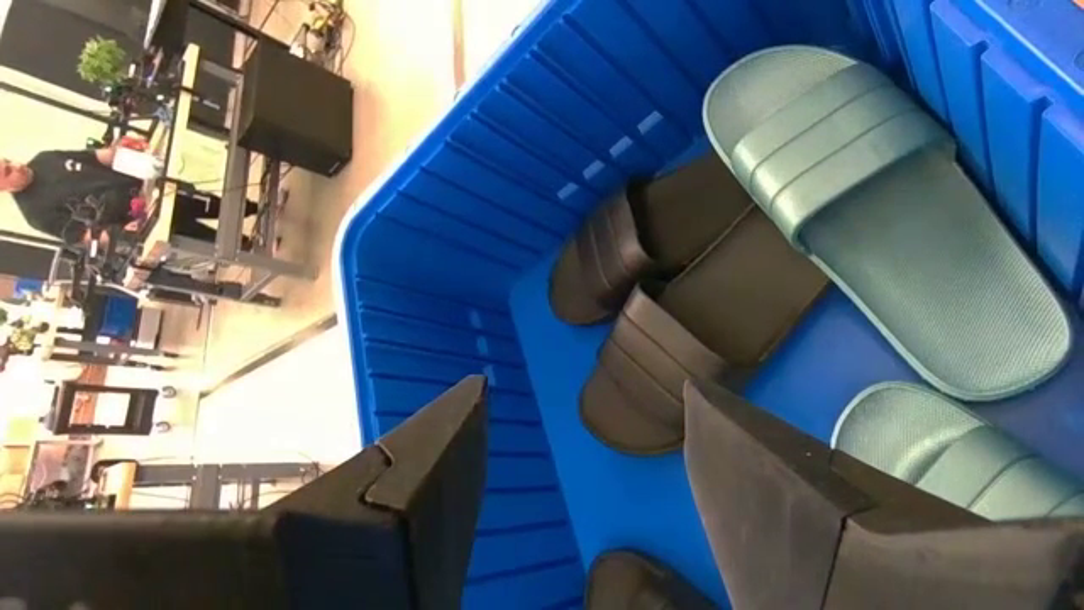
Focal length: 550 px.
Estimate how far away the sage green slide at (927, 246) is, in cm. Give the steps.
Actual span: about 26.2 cm
Endpoints: (743, 59), (1052, 373)
Span in pixels = sqrt((1052 - 743)^2 + (373 - 59)^2) = 441 px
Distance from the camera = focal length * actual span / span in pixels = 550 * 26.2 / 441 = 32.7 cm
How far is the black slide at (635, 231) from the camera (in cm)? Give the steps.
Actual span: about 8.2 cm
Endpoints: (613, 199), (667, 277)
Span in pixels = sqrt((667 - 613)^2 + (277 - 199)^2) = 95 px
Distance from the camera = focal length * actual span / span in pixels = 550 * 8.2 / 95 = 47.5 cm
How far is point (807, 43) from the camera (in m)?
0.392
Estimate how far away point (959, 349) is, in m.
0.314
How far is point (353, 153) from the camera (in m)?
3.633
